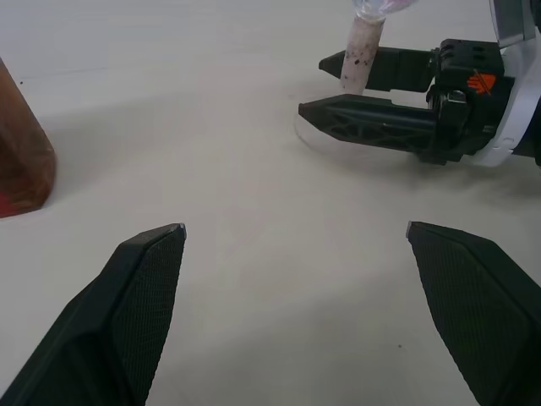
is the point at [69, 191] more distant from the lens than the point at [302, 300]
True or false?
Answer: true
